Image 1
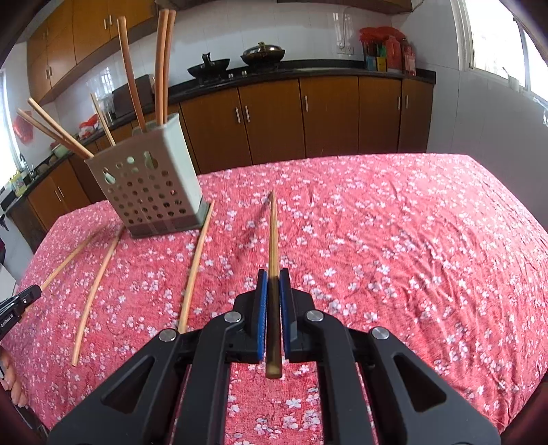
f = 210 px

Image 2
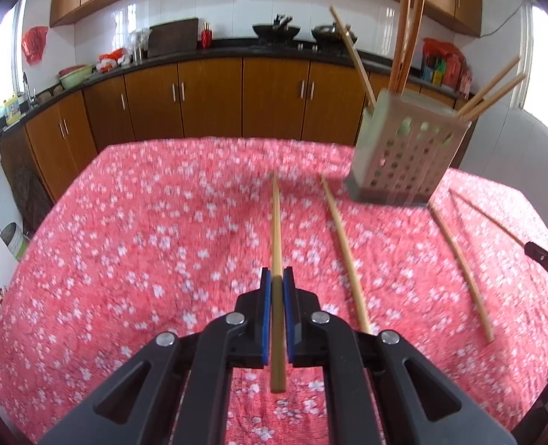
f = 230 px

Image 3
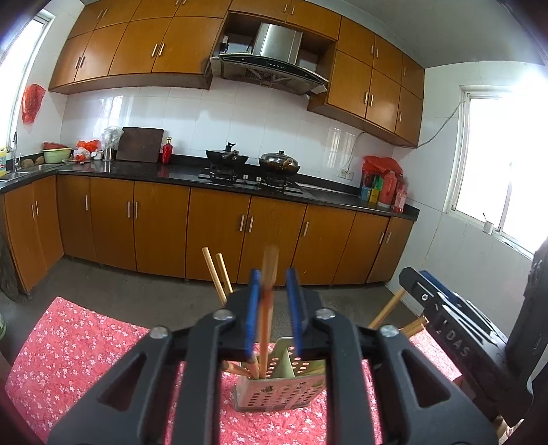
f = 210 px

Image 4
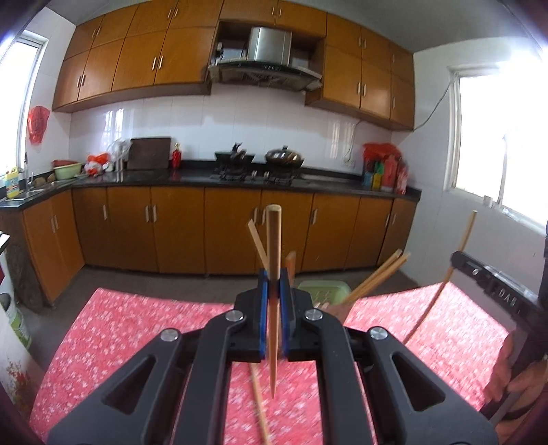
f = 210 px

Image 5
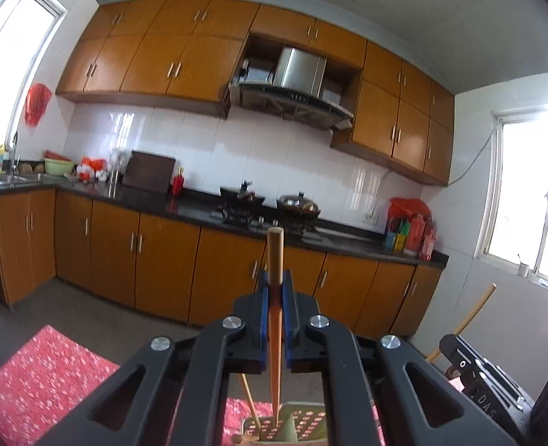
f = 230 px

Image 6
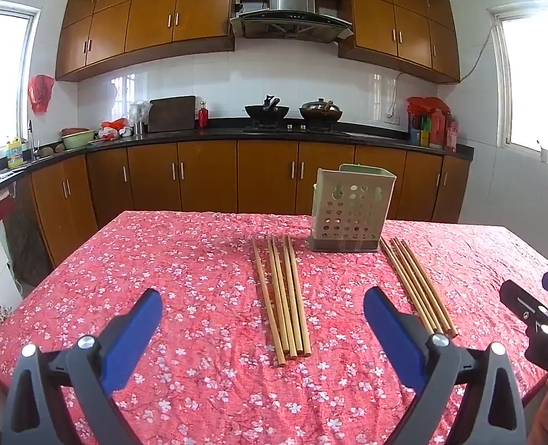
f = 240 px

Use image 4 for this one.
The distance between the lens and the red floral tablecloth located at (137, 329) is 34.0 centimeters.
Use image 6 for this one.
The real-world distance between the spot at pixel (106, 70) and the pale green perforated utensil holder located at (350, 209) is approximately 245.2 centimeters.
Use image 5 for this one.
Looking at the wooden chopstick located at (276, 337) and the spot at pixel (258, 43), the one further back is the spot at pixel (258, 43).
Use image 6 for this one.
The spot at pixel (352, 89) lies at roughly 183.5 centimeters from the camera.
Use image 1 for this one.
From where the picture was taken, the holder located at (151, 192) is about 23.0 centimeters away.
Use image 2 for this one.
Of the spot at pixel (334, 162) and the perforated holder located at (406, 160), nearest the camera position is the perforated holder located at (406, 160).
